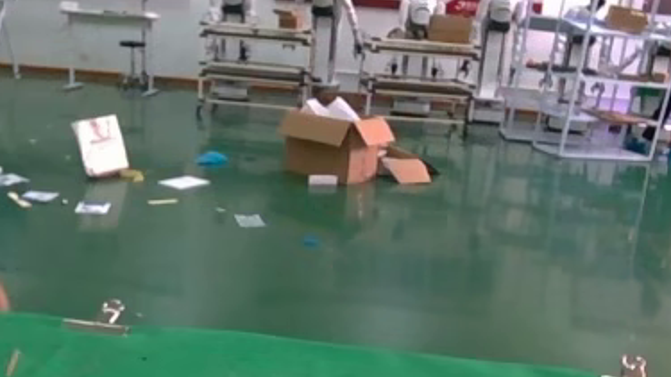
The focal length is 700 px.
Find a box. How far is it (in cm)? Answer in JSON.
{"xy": [322, 145], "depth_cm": 429.1}
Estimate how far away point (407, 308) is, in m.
2.79
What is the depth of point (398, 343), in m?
2.51
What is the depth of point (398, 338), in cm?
253.8
